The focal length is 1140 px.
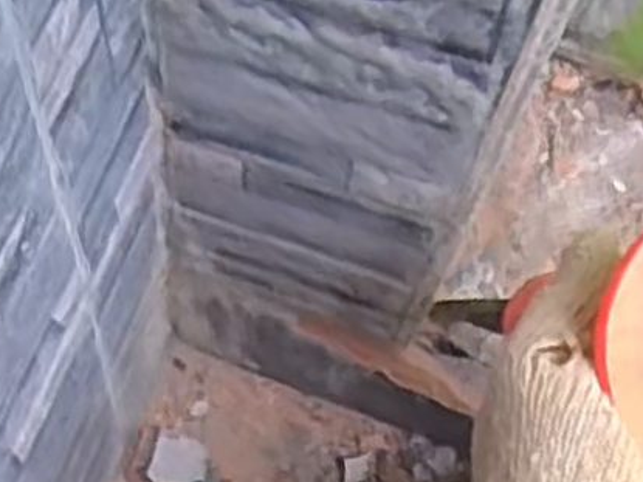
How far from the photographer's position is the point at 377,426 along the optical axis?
53.3 centimetres

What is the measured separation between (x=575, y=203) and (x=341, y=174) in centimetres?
18.6

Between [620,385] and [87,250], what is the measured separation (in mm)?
147

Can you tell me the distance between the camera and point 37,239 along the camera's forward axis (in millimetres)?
273

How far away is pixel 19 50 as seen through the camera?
223 millimetres

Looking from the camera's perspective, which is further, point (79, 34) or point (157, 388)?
point (157, 388)

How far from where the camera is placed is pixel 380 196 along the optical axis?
0.34 metres

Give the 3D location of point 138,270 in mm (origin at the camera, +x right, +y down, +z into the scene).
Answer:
(-64, 10, 398)

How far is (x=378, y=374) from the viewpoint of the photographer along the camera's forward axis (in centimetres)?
48.3

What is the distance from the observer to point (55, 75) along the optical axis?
248 mm

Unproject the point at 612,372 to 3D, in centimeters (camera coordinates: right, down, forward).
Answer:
(7.3, 3.3, 29.7)

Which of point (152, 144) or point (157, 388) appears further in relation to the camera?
point (157, 388)

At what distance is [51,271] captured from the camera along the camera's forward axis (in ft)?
0.97

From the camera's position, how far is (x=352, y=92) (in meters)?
0.30

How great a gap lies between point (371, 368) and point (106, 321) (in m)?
0.14

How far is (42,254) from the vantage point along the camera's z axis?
282 millimetres

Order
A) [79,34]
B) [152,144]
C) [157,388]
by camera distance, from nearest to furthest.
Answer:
[79,34], [152,144], [157,388]

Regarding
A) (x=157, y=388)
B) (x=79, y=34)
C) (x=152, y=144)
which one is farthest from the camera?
(x=157, y=388)

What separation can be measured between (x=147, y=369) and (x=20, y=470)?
0.16m

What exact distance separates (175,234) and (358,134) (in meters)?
0.13

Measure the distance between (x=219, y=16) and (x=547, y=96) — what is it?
24.2 centimetres

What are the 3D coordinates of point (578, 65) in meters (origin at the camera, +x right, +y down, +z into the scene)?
(0.106, -0.072, 0.501)
